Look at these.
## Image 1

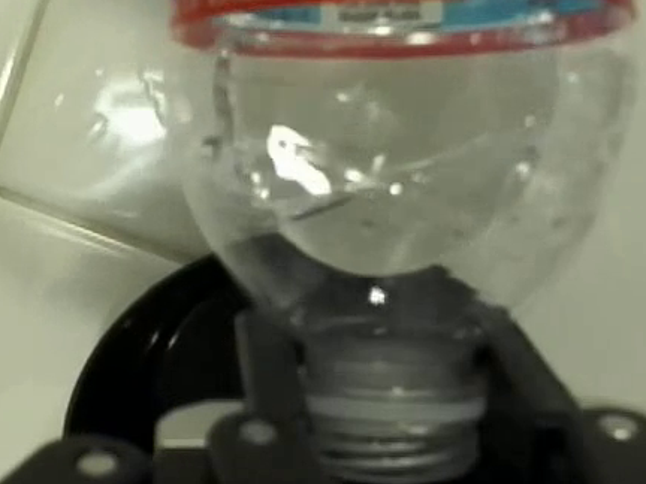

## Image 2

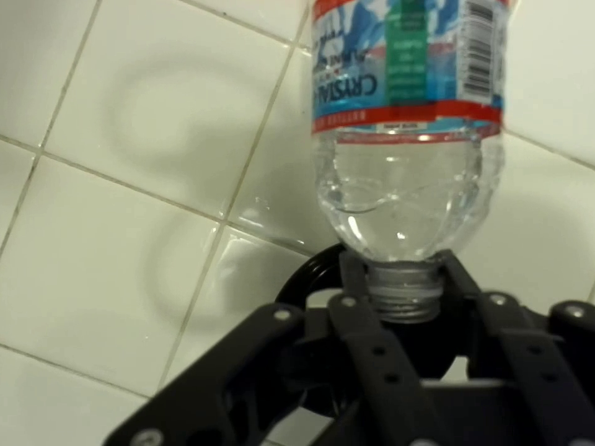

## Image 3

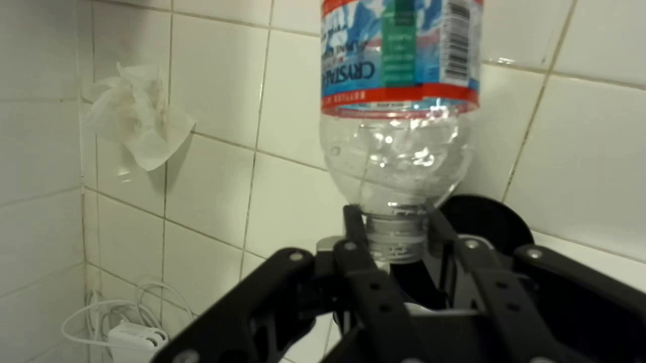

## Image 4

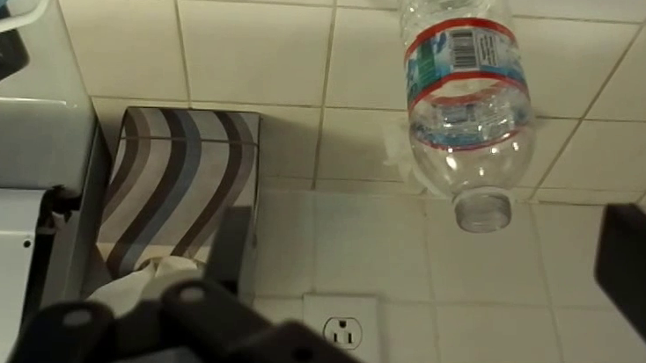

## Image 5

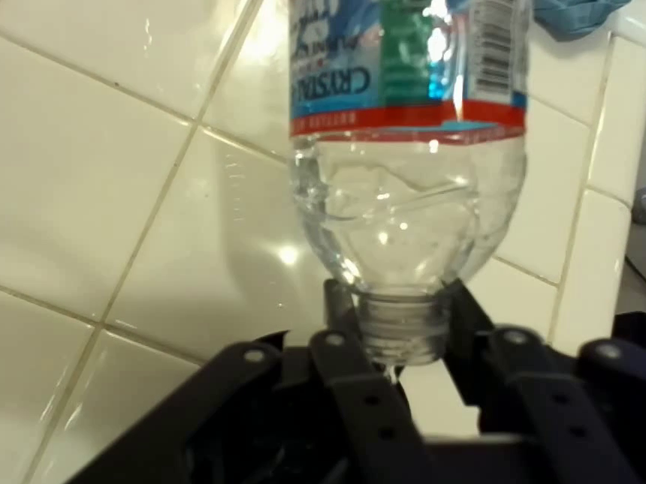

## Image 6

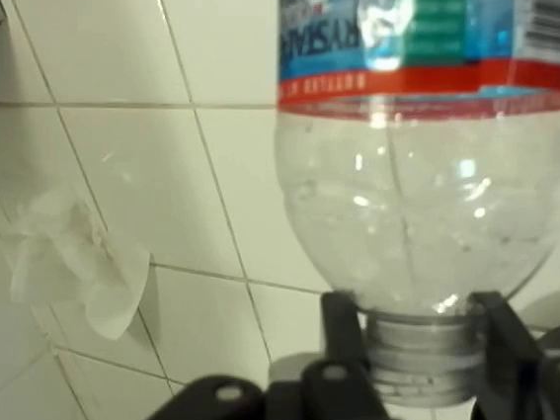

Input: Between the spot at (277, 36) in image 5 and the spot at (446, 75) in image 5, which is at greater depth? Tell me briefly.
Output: The spot at (277, 36) in image 5, by depth.
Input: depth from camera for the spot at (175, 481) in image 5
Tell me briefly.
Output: About 8.5 centimetres from the camera.
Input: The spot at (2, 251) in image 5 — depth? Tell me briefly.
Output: 23.7 centimetres.
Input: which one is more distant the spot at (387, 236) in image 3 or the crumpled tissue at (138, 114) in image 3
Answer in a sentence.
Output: The crumpled tissue at (138, 114) in image 3 is further.
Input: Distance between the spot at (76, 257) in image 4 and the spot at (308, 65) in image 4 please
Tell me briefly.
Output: Roughly 24.0 centimetres in a straight line.
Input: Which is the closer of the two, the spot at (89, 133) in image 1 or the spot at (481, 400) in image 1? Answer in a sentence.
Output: Pretty sure it's the spot at (481, 400) in image 1.
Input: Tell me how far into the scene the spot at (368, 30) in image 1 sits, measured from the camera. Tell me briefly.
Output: Depth: 13.6 centimetres.
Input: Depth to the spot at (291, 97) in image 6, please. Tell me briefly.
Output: Somewhere near 13.4 centimetres.
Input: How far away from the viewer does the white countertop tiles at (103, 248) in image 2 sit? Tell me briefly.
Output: 26.6 centimetres or so.
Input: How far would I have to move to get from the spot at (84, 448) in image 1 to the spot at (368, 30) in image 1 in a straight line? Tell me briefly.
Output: About 6.1 centimetres apart.
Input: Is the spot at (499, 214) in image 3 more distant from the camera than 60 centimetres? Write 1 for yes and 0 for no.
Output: 0
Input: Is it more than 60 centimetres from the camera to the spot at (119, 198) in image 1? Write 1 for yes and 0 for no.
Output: 0
